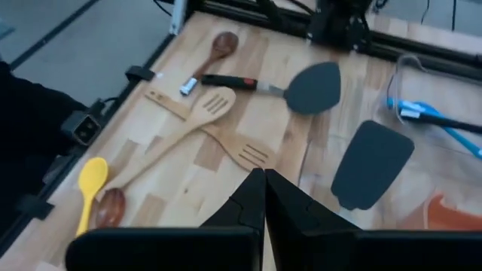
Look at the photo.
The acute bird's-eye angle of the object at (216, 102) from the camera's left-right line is 50 deg.
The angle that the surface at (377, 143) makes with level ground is 38 deg.
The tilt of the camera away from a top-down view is 31 deg.
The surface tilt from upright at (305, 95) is 55 deg.
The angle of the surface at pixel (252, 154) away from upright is 89 deg.
